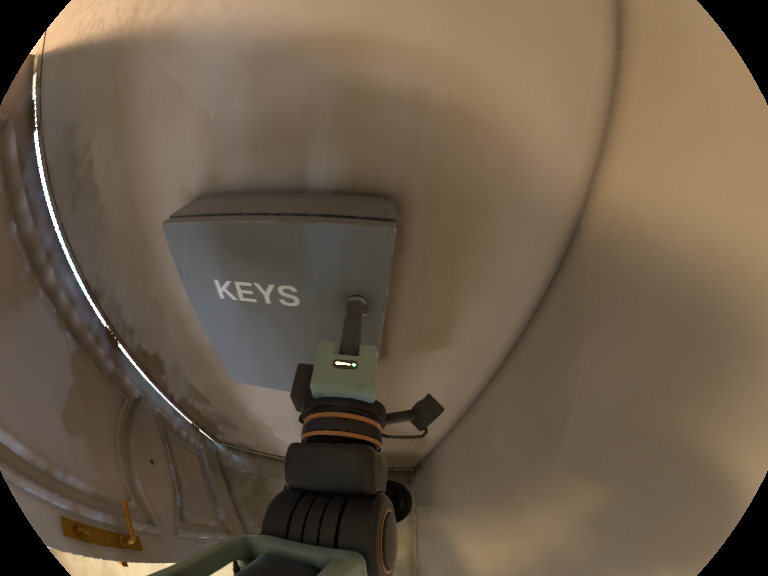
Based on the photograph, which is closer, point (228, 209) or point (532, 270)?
point (228, 209)

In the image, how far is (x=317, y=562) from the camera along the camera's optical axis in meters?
0.066

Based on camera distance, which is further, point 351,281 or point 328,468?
point 351,281

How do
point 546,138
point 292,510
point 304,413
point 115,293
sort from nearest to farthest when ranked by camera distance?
point 292,510, point 304,413, point 546,138, point 115,293

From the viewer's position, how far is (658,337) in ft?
0.543

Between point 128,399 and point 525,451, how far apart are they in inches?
48.32

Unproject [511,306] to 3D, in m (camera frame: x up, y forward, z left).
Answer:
(-0.034, 0.436, -0.237)

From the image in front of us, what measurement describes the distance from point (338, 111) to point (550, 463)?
61.1 cm

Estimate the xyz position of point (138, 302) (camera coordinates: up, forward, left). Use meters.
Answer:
(-0.037, 0.444, 0.632)

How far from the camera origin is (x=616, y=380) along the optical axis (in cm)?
22.0

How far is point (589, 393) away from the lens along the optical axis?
0.869 feet

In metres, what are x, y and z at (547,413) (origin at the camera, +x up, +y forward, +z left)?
(-0.221, 0.349, -0.288)

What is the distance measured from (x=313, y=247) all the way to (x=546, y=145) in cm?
32.8

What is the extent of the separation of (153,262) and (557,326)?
0.779 metres

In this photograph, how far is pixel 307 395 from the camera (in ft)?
0.612

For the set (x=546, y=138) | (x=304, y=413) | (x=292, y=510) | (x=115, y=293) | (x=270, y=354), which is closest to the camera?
(x=292, y=510)

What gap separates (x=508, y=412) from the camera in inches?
18.76

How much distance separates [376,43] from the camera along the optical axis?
195 millimetres

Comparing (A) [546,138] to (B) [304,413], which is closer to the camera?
(B) [304,413]

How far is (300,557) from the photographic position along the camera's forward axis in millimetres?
67

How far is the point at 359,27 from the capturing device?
18.0cm

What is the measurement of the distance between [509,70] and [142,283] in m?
0.780

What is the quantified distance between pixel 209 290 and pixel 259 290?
0.084m
